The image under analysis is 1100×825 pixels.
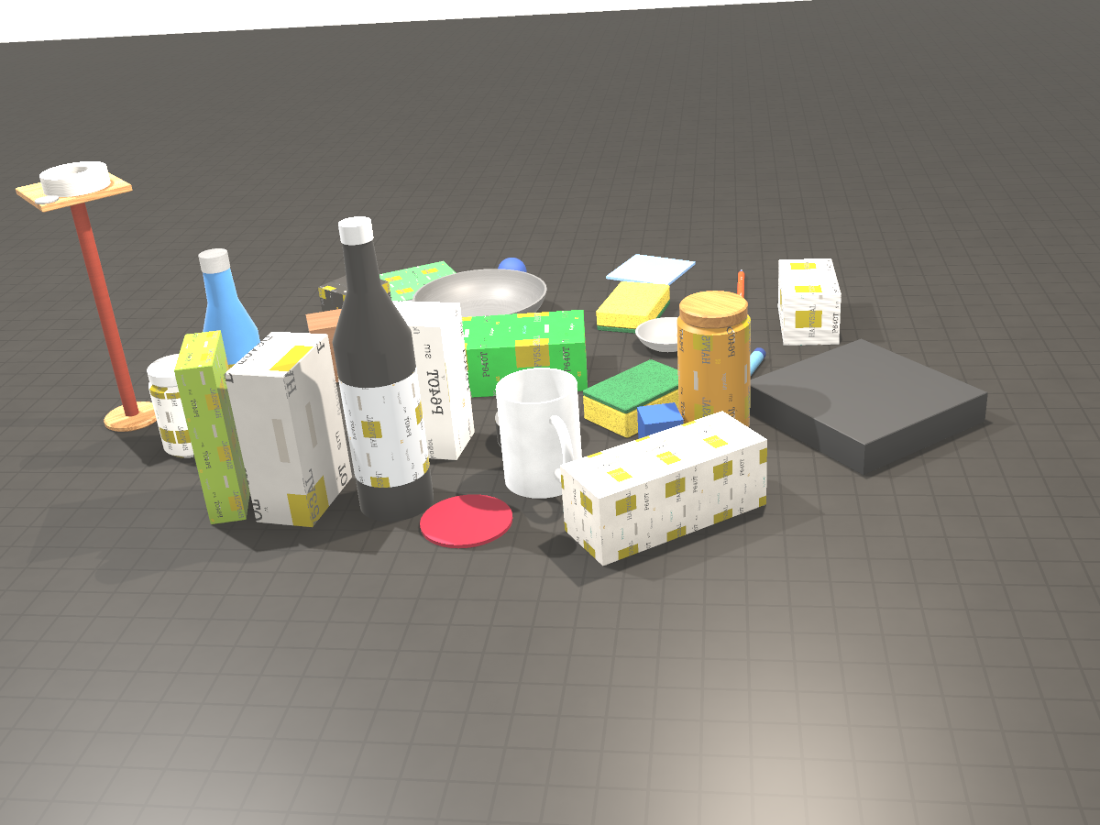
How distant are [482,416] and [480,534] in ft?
0.841

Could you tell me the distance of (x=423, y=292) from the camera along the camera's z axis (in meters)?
1.646

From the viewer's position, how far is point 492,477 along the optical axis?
1.263 metres

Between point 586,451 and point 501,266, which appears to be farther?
point 501,266

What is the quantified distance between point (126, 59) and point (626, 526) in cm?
315.9

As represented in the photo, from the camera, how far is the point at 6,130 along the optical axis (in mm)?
2908

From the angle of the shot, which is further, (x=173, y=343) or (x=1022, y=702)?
(x=173, y=343)

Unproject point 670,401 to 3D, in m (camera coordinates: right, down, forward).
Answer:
(0.136, -0.013, 1.343)

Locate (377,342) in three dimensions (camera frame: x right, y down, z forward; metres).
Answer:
(-0.161, -0.065, 1.113)

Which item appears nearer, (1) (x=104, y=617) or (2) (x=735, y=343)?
(1) (x=104, y=617)

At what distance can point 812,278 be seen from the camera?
4.959 ft

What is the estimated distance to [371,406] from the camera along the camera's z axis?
1139 millimetres

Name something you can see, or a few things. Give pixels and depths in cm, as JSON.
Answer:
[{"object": "box", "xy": [664, 486], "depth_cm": 110.2}]

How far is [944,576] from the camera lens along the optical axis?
3.457ft

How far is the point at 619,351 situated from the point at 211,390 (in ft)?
1.829

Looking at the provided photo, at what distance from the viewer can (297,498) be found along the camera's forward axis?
118.6 centimetres

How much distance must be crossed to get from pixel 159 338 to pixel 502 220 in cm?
62.6

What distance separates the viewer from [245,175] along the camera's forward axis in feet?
7.845
